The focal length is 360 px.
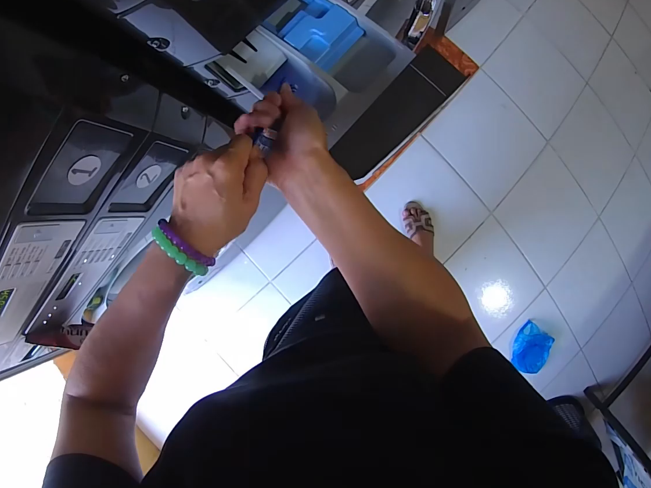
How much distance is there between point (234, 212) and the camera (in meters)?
0.297

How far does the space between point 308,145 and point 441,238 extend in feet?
3.439

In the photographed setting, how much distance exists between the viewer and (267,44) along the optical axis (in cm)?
39.4

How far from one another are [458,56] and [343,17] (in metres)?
1.065

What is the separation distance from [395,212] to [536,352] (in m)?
0.839

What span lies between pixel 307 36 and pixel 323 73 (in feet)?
0.169

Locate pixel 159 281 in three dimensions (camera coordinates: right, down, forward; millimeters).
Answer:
(-140, 34, 280)

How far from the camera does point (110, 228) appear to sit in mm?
410

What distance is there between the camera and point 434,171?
1229 millimetres

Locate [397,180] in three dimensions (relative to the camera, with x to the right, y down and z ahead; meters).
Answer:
(0.264, -0.221, 1.251)

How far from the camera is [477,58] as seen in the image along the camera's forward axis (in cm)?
117.2

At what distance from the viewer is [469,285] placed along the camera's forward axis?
4.174 feet

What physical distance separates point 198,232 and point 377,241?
15.7cm

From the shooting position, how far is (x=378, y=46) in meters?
0.394

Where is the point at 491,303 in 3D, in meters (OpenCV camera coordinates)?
(0.658, 0.234, 1.274)

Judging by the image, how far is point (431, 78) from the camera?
0.335 metres

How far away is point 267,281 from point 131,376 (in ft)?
3.449

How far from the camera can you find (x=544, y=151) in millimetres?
1184
